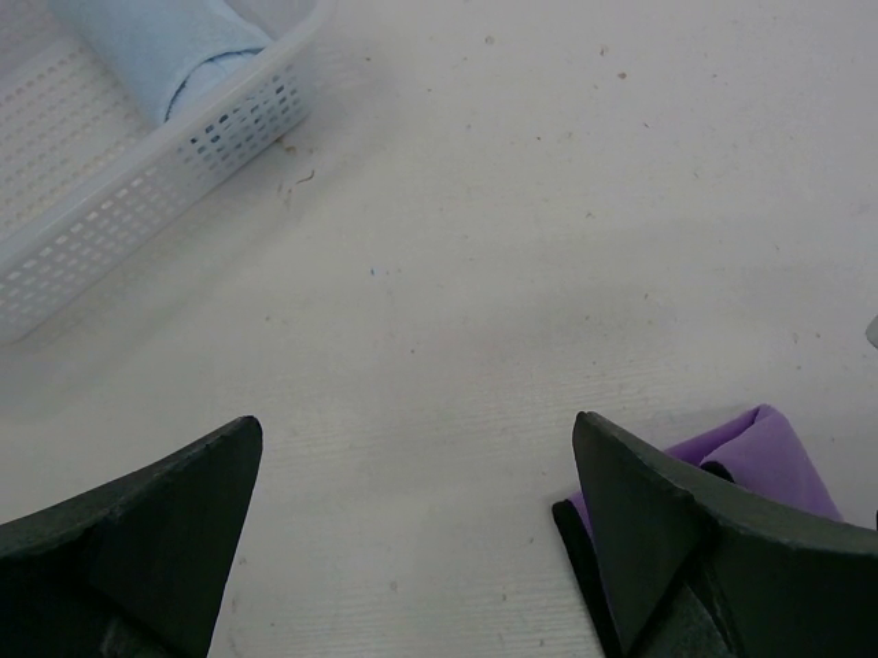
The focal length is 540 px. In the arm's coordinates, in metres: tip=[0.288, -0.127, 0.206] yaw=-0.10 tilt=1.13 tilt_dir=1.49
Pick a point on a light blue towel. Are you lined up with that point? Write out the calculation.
Light blue towel: pixel (169, 48)
Going straight down, the gripper lands at: (442, 461)
Gap right in the image ≈ -0.171 m
Gap up in the image ≈ 0.251 m
Image right, in the arm's axes = (cos(yaw), sin(yaw)) = (cos(-0.10), sin(-0.10)) = (0.995, -0.100)
Image up, in the arm's axes = (-sin(yaw), cos(yaw)) = (0.100, 0.995)
Move = gap right × image right + gap up × image up = -0.171 × (0.995, -0.100) + 0.251 × (0.100, 0.995) = (-0.145, 0.267) m
Goal = tip + move = (0.288, -0.127) + (-0.145, 0.267) = (0.143, 0.140) m
Distance to move = √((-0.145)² + 0.267²) = 0.304 m
Lined up (within 0.02 m)? 0.304 ≥ 0.02, so no
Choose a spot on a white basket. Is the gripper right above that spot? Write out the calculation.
White basket: pixel (92, 178)
Going straight down, the gripper lands at: (442, 461)
Gap right in the image ≈ -0.183 m
Gap up in the image ≈ 0.140 m
Image right, in the arm's axes = (cos(yaw), sin(yaw)) = (cos(-0.10), sin(-0.10)) = (0.995, -0.100)
Image up, in the arm's axes = (-sin(yaw), cos(yaw)) = (0.100, 0.995)
Move = gap right × image right + gap up × image up = -0.183 × (0.995, -0.100) + 0.140 × (0.100, 0.995) = (-0.168, 0.158) m
Goal = tip + move = (0.288, -0.127) + (-0.168, 0.158) = (0.120, 0.031) m
Distance to move = √((-0.168)² + 0.158²) = 0.231 m
Lined up (within 0.02 m)? 0.231 ≥ 0.02, so no
